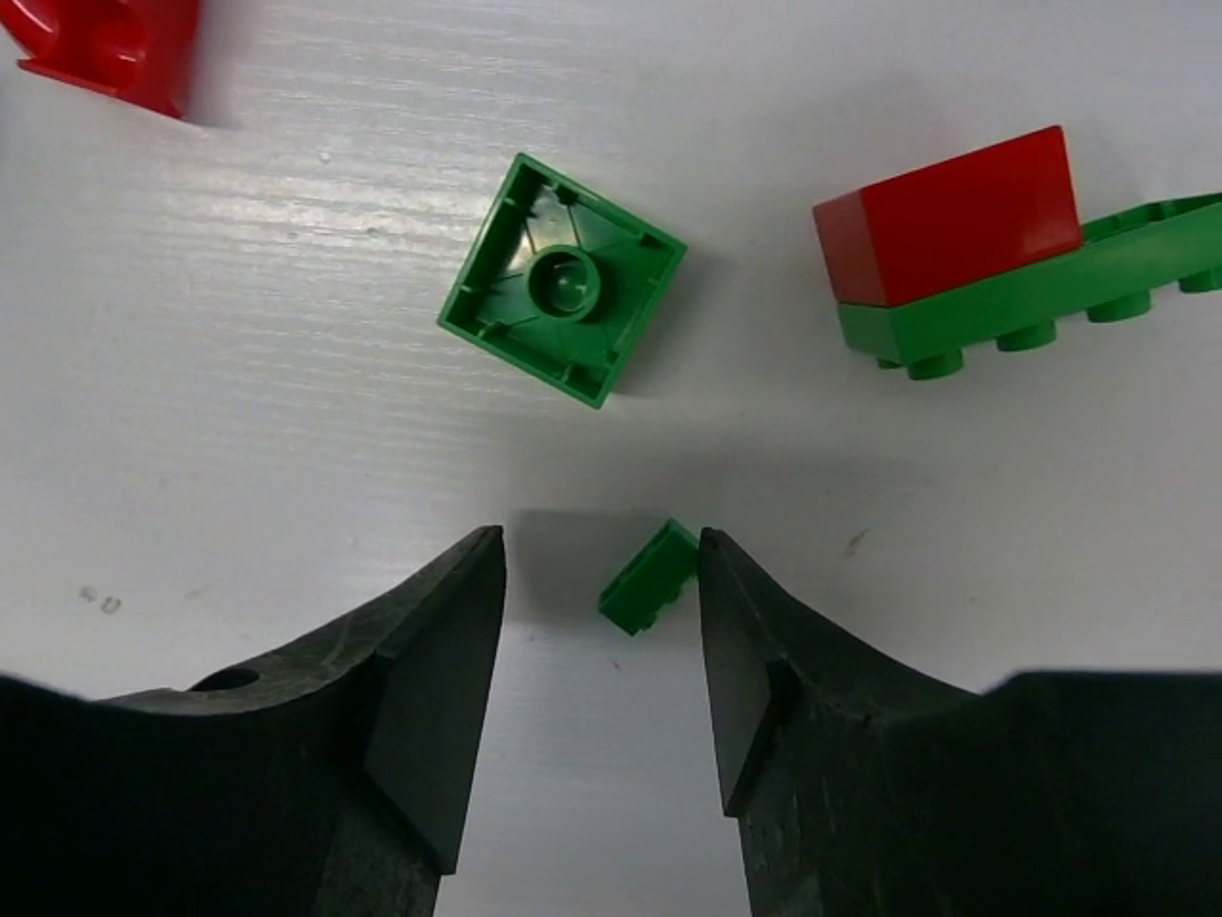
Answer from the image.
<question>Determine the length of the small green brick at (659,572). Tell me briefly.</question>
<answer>Around 1.0 in long.</answer>
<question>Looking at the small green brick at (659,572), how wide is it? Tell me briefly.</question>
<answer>Best guess: 0.5 in.</answer>
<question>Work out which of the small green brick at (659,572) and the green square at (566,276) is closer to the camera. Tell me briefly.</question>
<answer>The green square is closer.</answer>
